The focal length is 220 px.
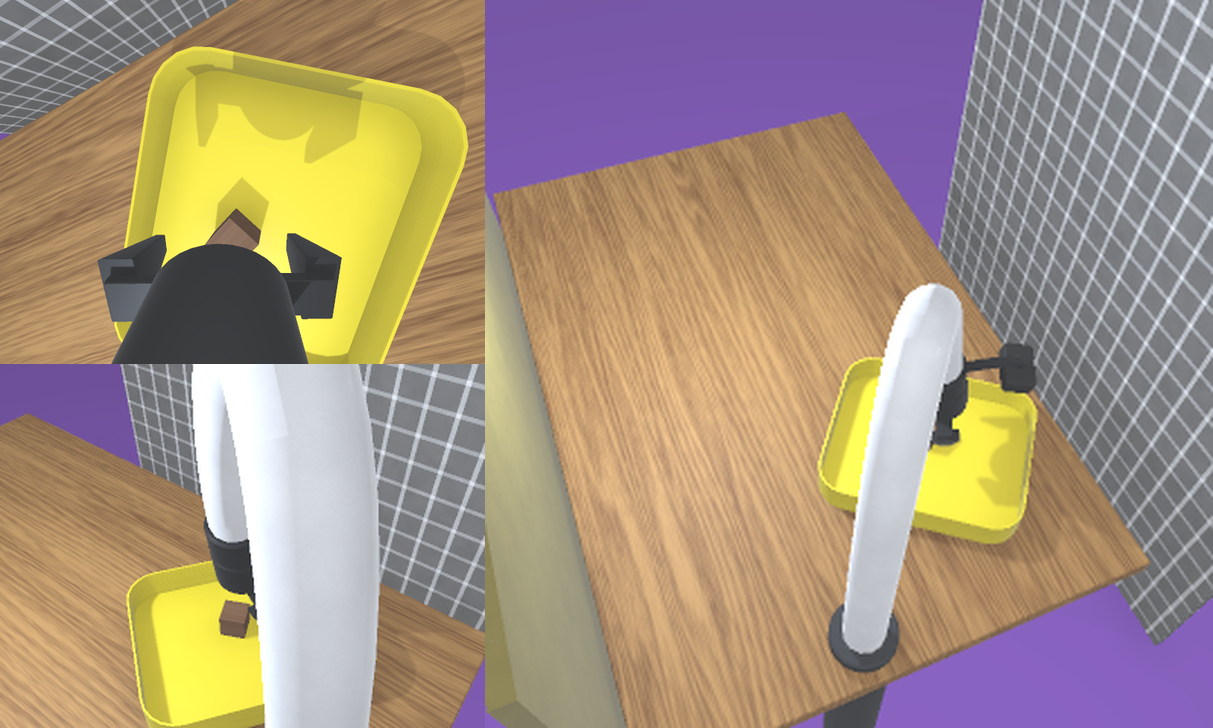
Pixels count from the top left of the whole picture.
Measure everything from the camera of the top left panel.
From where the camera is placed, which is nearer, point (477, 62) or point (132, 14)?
point (477, 62)

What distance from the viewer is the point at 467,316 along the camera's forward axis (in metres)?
0.213

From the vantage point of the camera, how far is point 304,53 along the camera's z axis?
0.661 ft

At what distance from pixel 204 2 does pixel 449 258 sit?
0.741 meters

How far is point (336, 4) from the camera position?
0.192m

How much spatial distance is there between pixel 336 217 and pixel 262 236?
7.5 cm

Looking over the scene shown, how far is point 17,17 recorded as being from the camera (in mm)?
438

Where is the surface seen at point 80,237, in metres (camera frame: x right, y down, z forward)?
(-0.191, 0.065, 0.263)

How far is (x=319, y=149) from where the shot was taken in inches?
8.19

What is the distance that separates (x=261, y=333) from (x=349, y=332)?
22.5 cm

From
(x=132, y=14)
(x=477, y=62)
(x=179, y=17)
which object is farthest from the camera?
(x=179, y=17)

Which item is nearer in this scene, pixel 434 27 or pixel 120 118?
pixel 434 27

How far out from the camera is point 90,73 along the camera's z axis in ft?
2.234

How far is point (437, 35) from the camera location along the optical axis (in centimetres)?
18.5

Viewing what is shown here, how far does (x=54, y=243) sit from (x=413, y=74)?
0.416 meters

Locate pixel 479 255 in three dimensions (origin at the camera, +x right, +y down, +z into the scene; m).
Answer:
(0.216, 0.067, 0.204)

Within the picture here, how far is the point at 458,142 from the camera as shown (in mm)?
156

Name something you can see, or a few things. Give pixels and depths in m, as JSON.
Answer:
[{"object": "cube", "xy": [237, 232], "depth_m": 0.195}, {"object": "tray", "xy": [301, 178], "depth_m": 0.214}]
